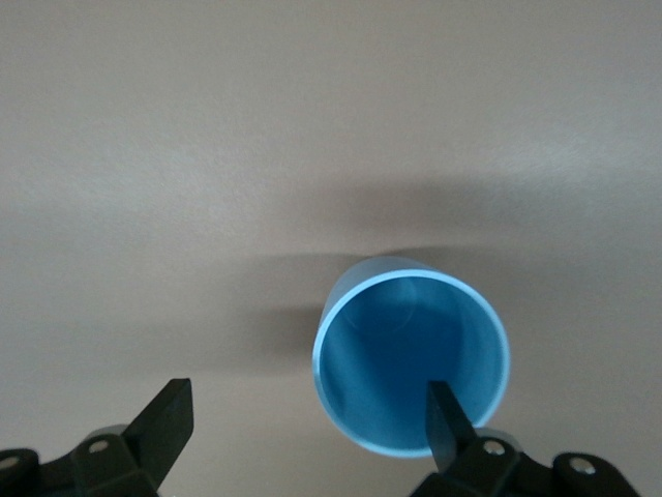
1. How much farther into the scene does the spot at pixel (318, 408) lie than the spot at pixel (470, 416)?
99 mm.
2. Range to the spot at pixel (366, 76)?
232 mm.
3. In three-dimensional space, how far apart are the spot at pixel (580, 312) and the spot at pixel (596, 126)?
115 mm.
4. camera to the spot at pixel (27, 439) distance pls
259 mm.
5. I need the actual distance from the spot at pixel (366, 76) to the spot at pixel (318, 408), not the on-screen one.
208 mm.
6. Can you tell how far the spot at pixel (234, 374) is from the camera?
256 mm.
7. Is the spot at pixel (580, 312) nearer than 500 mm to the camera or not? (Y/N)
Y.
